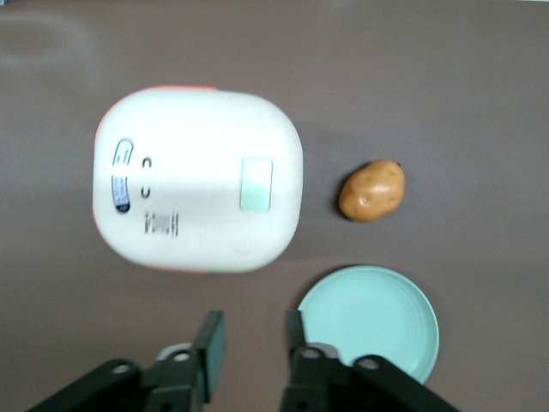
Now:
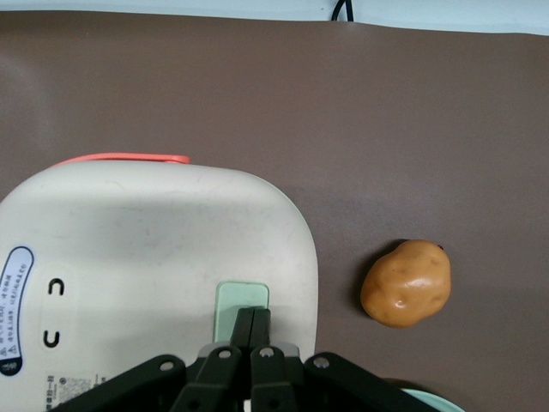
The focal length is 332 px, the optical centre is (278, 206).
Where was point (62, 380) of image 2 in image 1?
[153, 216]
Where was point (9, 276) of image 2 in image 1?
[118, 157]
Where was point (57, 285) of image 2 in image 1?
[147, 162]
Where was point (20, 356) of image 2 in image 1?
[128, 202]
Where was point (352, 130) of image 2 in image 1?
[336, 77]
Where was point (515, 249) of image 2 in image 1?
[458, 169]
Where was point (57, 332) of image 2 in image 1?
[149, 189]
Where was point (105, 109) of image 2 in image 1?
[144, 60]
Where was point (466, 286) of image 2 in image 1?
[419, 197]
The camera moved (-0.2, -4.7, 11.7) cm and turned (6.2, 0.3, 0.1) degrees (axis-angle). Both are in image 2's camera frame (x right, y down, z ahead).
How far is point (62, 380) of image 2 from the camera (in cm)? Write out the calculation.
In image 1: (153, 216)
Lens distortion: small
Without the rotation = (153, 216) rotated by (-6.2, -0.3, -0.1) degrees = (150, 252)
Disparity in y = 252 - 380 = -128 px
Pixels from centre = 252 - 206 = 46 px
Depth = (focal length * move down - pixels from centre * move ahead) / disparity = (332 * (-4.7) - 46 * 11.7) / (-128) = (-1560.4 - 538.2) / (-128) = -2098.6 / (-128) = 16.4 cm
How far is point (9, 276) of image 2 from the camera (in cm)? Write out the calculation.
In image 1: (118, 157)
Lens distortion: small
Without the rotation = (118, 157) rotated by (-6.2, -0.3, -0.1) degrees = (117, 193)
Disparity in x = 117 - 9 = 108 px
Pixels from centre = 117 - 278 = -161 px
Depth = (focal length * move right - pixels from centre * move ahead) / disparity = (332 * (-0.2) - (-161) * 11.7) / 108 = (-66.4 - (-1883.7)) / 108 = 1817.3 / 108 = 16.8 cm
